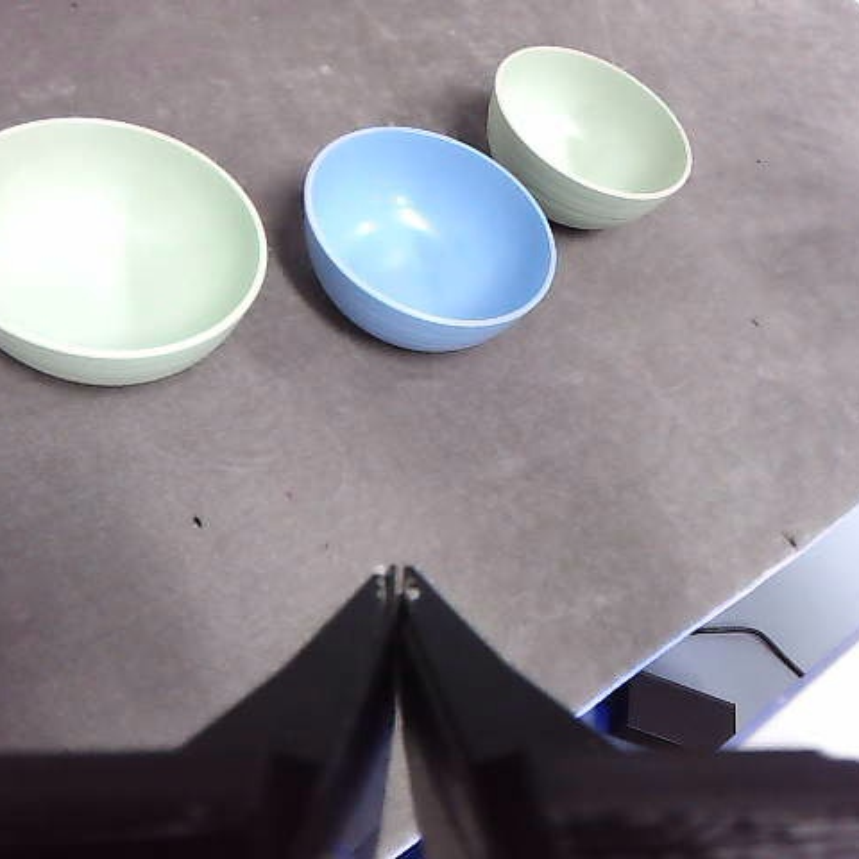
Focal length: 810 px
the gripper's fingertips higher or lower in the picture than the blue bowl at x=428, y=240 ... lower
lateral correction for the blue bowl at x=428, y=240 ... right
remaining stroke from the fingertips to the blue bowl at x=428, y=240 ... 37 centimeters
